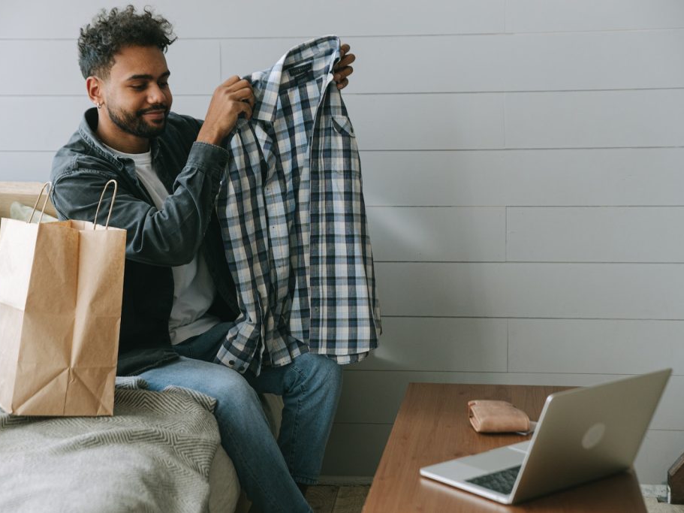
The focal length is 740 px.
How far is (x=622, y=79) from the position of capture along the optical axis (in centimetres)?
212

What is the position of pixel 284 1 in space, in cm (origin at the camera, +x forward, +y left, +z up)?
(219, 17, 75)

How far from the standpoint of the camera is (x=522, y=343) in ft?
7.35

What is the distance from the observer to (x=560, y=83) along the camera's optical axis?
2145 mm

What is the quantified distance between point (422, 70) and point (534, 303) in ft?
2.52

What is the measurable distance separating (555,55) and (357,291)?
926 mm

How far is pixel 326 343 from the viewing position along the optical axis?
185cm

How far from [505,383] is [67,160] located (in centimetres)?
141

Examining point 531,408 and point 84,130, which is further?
point 84,130

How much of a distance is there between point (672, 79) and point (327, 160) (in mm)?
1039

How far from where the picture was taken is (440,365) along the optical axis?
2.28m

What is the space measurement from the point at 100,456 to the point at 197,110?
127 centimetres

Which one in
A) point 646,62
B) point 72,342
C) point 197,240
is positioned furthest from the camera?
point 646,62

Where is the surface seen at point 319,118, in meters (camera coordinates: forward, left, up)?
(1.87, 0.06, 0.35)

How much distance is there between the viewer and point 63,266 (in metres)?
1.39

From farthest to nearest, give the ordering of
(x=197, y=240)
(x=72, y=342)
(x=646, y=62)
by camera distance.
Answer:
(x=646, y=62), (x=197, y=240), (x=72, y=342)

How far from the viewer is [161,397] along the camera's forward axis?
59.4 inches

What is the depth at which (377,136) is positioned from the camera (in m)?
2.21

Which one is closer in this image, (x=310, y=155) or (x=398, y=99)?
(x=310, y=155)

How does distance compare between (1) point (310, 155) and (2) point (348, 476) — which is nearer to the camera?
(1) point (310, 155)

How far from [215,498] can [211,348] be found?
1.56ft

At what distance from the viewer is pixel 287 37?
2.20 meters

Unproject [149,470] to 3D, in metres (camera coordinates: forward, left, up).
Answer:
(1.25, 0.33, -0.36)
